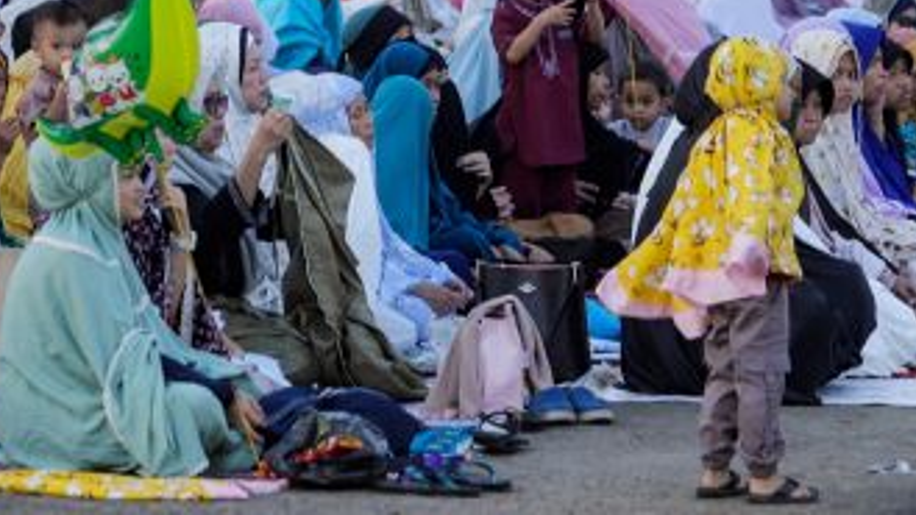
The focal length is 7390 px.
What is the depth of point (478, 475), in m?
16.694
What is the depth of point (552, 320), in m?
19.351
